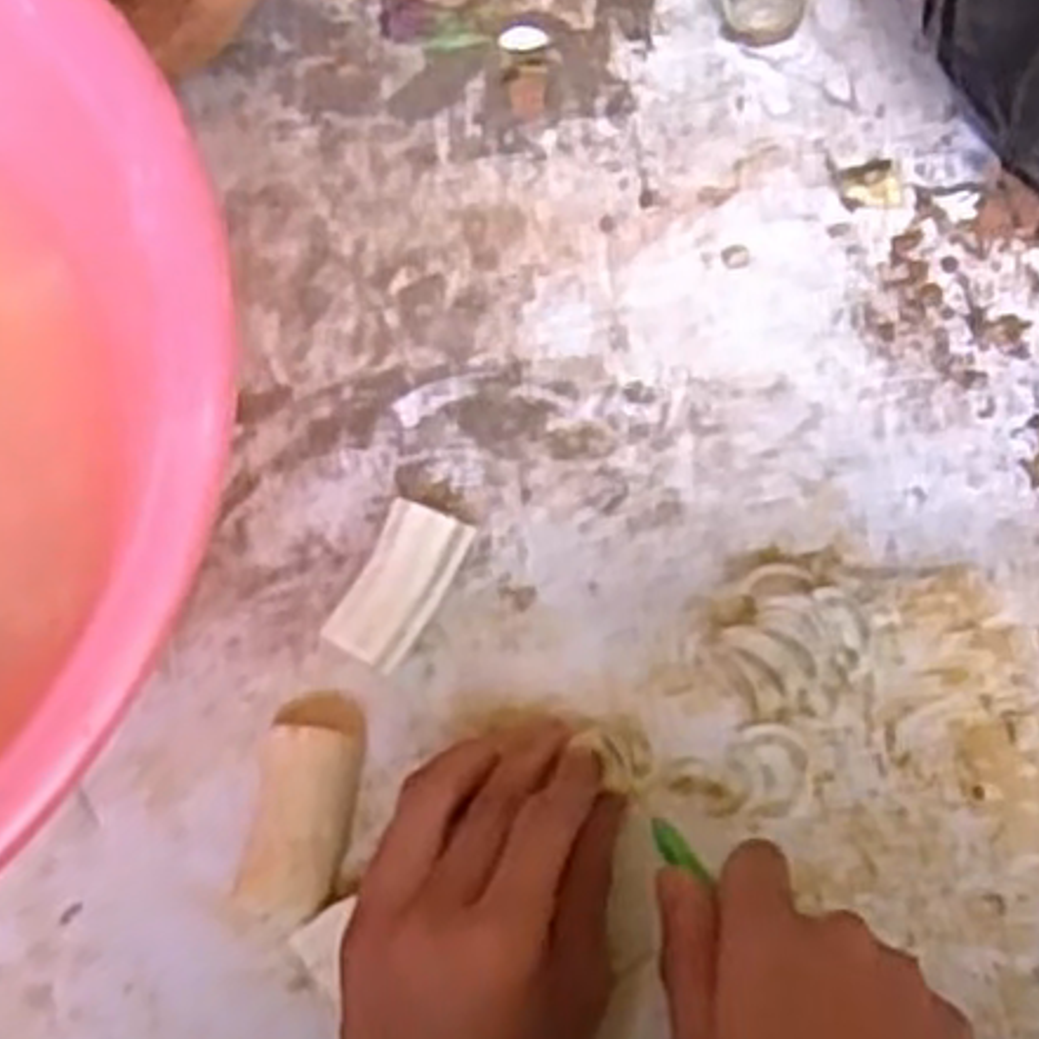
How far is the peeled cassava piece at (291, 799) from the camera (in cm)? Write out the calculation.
Opposite edges: (328, 691), (281, 934)
Actual size ≈ 8.1 cm
Size in pixels = √((328 − 281)² + (934 − 691)²) = 248 px
Focal length ≈ 1620 px
Depth = focal length × actual size ÷ size in pixels = 1620 × 8.1 ÷ 248 = 52.9 cm
